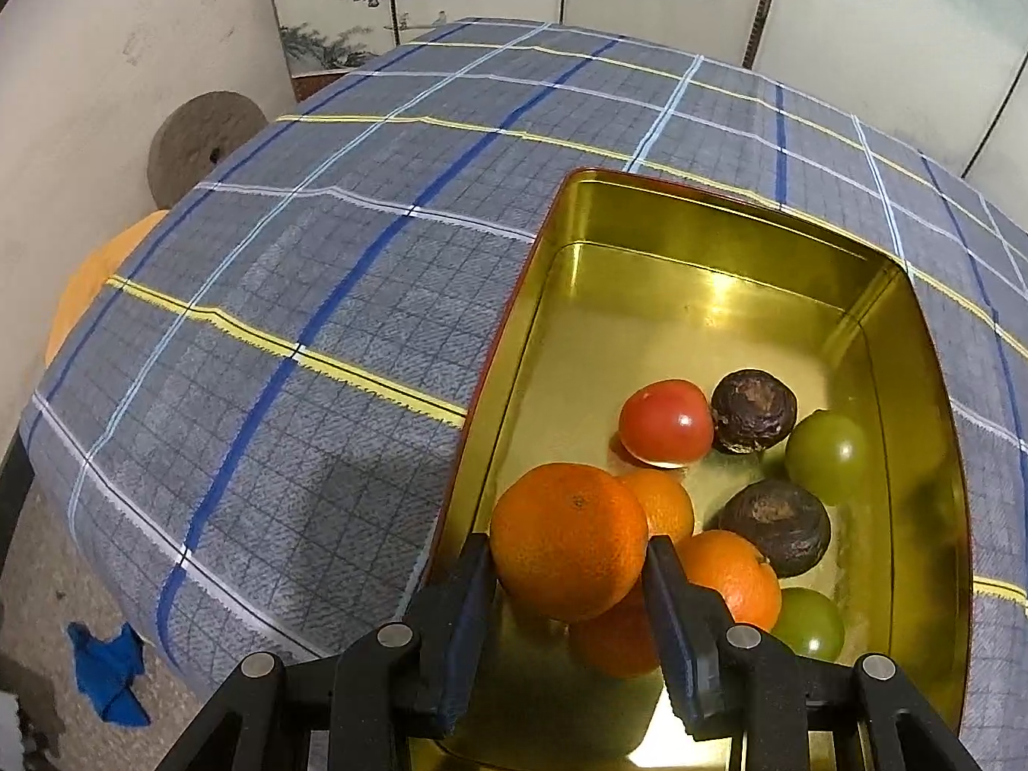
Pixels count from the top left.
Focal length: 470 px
Suppose someone insists the red tomato near (663, 419) is not farther from the camera than the grey disc. Are they right or wrong? right
In a horizontally flipped copy of this photo, which side of the red tomato near (663, 419) would the grey disc be on: right or left? right
If the camera were focused on the red tomato near (663, 419), would switching to the grey disc mean focusing nearer? no
On a centred gripper, which side is a bumper pad against the grey disc least needed, left or right? right
